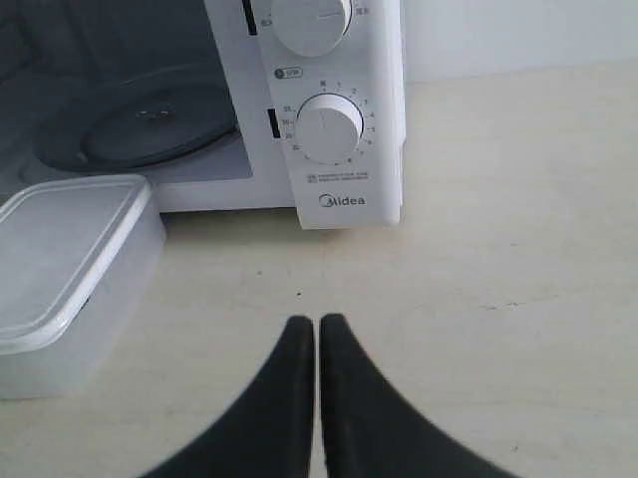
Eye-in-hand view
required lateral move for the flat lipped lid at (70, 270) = left
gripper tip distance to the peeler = no peeler in this image
